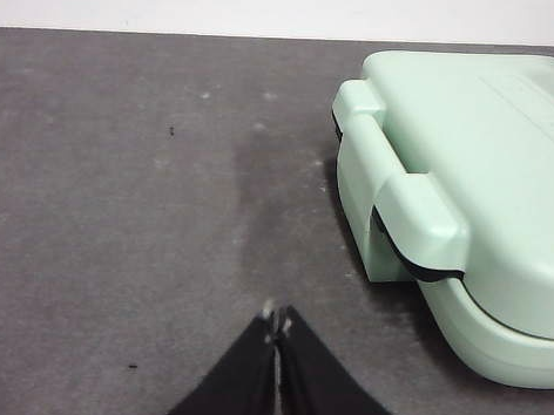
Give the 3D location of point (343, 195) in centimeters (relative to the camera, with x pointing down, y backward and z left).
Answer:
(-0.8, -34.4, -4.3)

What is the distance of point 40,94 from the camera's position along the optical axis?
503mm

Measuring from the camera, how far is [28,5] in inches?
25.50

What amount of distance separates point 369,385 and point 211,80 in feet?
1.285

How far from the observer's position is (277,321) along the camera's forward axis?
0.368 feet

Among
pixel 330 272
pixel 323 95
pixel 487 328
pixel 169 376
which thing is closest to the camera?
pixel 487 328

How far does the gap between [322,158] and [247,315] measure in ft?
0.608

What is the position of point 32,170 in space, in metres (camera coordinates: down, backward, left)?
(-0.027, -0.389, 0.178)

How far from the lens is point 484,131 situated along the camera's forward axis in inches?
11.18

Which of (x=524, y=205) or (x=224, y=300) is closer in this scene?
(x=524, y=205)

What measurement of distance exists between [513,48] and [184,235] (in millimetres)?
576

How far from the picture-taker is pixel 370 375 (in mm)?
257

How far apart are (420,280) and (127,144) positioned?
0.269 m

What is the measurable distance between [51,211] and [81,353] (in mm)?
126

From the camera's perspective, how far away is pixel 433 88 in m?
0.332

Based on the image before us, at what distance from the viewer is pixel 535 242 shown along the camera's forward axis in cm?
21.1

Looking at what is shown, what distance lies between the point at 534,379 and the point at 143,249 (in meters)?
0.218

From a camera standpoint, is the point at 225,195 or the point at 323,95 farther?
the point at 323,95

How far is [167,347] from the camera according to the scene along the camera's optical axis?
0.863 feet

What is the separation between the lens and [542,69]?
1.233 feet

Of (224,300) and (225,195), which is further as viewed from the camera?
(225,195)

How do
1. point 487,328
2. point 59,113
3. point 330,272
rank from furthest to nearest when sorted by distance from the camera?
1. point 59,113
2. point 330,272
3. point 487,328

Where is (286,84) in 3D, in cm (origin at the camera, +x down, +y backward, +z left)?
(-13.0, -56.1, -1.1)
